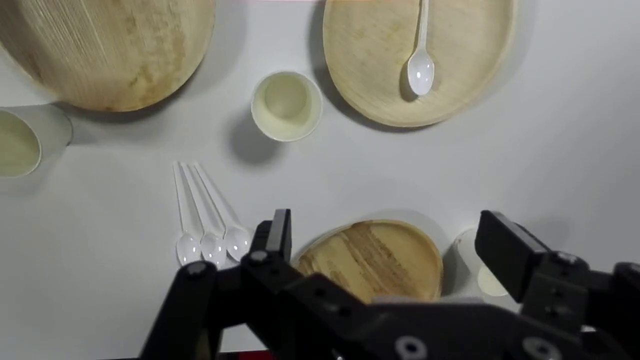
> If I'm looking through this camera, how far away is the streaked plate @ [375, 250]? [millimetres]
545 millimetres
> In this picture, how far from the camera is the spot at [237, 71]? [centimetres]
43.6 centimetres
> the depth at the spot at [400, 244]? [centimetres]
54.5 centimetres
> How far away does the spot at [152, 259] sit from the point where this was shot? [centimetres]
51.7 centimetres
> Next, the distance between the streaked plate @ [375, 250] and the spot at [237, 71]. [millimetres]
337 millimetres
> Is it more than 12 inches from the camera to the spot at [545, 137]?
Yes
